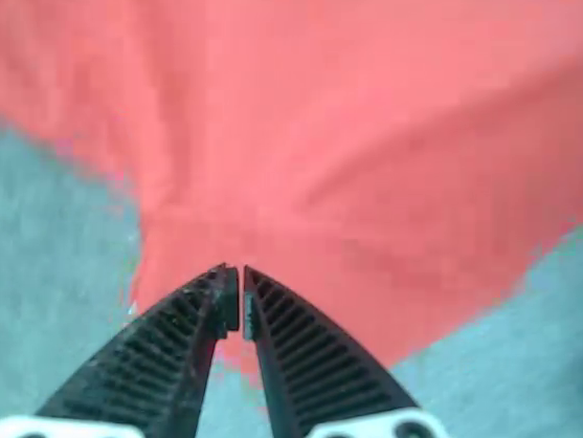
Looking at this photo, would you say the point at (52, 78) is nearer to the camera than the point at (490, 267)? Reply YES or NO.
YES
Looking at this photo, would you say the point at (282, 385) is nearer to the camera than the point at (550, 197)? Reply YES or NO.
YES
Looking at this photo, would you say the point at (97, 436) is nearer to the camera than the red shirt @ (358, 129)? Reply YES or NO.
YES
Looking at this photo, would you say the point at (77, 197) is nearer to the camera than the point at (9, 24)? Reply YES or NO.
NO
The point at (550, 197) and the red shirt @ (358, 129): distance? Use cm. Leave out the unit.
7.7
